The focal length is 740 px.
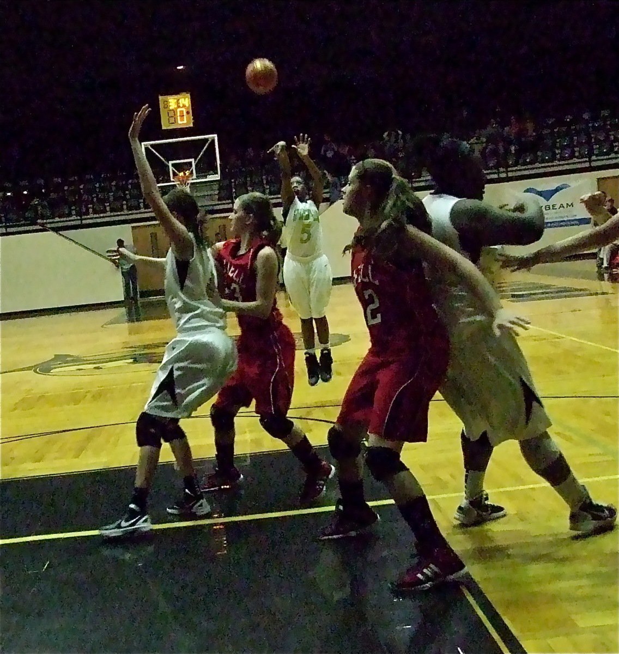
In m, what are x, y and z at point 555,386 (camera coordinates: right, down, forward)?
(1.94, 0.47, 5.80)

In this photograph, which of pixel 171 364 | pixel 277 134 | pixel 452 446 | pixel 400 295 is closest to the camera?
pixel 400 295

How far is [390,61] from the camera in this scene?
19812 millimetres

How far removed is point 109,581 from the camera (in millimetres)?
3061

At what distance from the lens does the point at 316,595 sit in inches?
109

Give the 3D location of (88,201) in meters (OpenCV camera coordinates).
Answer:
(-6.30, -3.58, 20.95)

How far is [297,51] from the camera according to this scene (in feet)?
62.4

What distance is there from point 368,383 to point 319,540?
0.82 m

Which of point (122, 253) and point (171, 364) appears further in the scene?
point (122, 253)

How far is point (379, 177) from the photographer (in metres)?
2.79

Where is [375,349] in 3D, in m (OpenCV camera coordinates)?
(0.27, 0.09, 2.97)

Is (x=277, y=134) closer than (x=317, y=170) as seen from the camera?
No

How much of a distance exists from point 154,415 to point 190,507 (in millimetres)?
563

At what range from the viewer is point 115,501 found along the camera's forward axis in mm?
4043

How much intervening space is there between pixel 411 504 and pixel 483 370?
2.07 ft

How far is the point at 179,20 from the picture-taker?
14.4 m

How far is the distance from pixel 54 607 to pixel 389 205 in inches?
79.7

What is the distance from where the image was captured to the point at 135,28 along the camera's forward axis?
48.3ft

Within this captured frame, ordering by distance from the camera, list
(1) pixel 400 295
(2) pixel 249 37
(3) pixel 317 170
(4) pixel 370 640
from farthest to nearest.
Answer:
(2) pixel 249 37, (3) pixel 317 170, (1) pixel 400 295, (4) pixel 370 640

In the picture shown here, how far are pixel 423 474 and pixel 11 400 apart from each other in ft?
15.6

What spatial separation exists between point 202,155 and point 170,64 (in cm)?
240

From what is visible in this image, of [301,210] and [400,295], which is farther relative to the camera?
[301,210]

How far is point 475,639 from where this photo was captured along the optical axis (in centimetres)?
237
